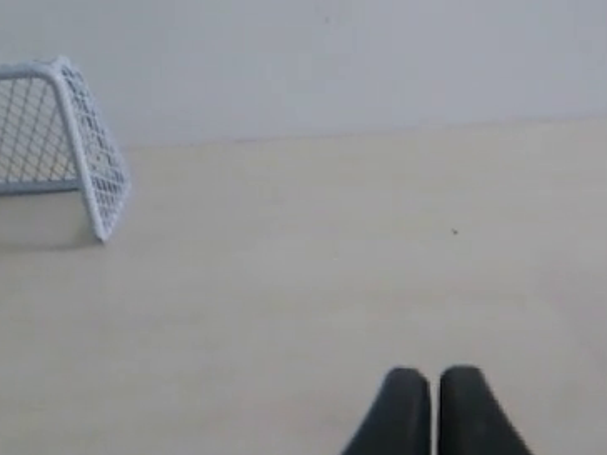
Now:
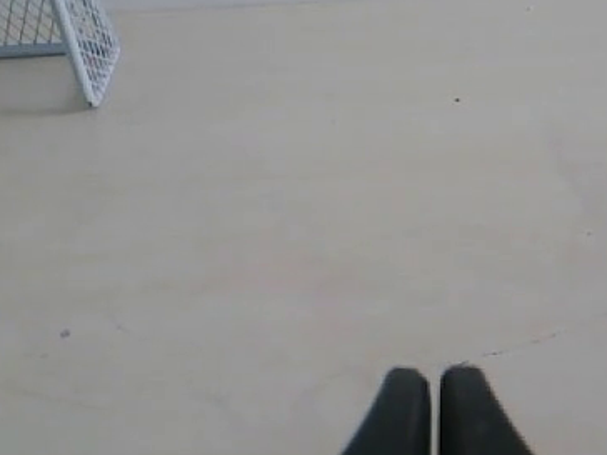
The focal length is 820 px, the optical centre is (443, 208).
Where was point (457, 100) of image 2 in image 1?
[453, 233]
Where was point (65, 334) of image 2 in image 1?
out of view
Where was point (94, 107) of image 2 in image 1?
[103, 242]
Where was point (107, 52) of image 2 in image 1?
[118, 188]
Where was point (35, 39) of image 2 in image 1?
[50, 176]
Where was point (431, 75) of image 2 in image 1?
[428, 208]
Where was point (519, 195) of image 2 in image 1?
[513, 328]
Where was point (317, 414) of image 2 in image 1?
out of view
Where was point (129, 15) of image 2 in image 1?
[140, 152]
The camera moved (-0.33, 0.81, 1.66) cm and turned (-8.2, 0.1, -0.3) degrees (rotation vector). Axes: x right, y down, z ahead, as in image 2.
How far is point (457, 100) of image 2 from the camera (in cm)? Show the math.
Match in image 1: (453, 233)
Lens distortion: small
With the camera's turn undone = (453, 233) rotated by (8.2, -0.1, 0.3) degrees = (452, 115)
Shift in y = 115 - 100 = 15 px
Pixels from centre = 115 - 208 = -93 px
Depth = (focal length * move down - pixels from centre * move ahead) / shift = (820 * 0.81 - (-93) * 1.66) / 15 = (664.2 - (-154.38)) / 15 = 818.58 / 15 = 54.6 cm
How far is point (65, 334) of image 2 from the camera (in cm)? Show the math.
Match in image 1: out of view, so can't triangulate
Depth ≈ 37.2 cm
